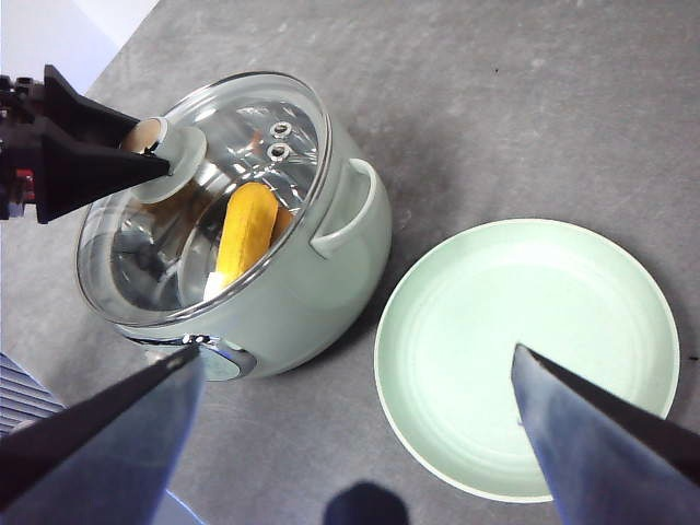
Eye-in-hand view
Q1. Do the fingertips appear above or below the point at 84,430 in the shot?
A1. above

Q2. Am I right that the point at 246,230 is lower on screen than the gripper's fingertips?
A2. no

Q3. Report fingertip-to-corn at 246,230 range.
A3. 305 millimetres

